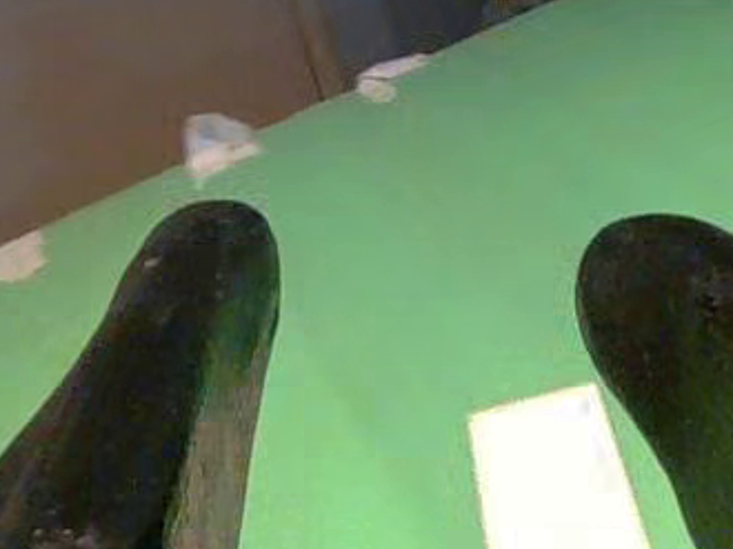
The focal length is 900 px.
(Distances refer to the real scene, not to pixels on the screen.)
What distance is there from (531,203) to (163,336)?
0.428 m

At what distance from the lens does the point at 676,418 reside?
88mm

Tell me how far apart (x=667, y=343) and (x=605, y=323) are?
1.4cm

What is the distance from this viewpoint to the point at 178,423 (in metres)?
0.065

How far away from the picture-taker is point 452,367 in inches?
15.70

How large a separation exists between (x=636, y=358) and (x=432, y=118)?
1.636 feet

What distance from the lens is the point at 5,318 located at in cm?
51.8

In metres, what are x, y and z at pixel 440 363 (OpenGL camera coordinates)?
(0.033, -0.039, -0.403)

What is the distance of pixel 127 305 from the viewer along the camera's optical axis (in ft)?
0.257

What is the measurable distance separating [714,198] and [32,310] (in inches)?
14.88

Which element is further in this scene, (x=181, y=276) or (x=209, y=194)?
(x=209, y=194)

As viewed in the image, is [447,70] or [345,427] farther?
[447,70]

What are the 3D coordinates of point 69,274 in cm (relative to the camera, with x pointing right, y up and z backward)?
(-17.7, 0.0, -53.9)

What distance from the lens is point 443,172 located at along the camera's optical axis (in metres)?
0.527

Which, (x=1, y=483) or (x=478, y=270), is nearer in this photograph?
(x=1, y=483)

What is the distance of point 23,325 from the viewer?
507mm

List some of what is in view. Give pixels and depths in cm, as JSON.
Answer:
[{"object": "white tag", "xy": [560, 496], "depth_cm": 33.1}]

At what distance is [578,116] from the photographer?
21.37 inches
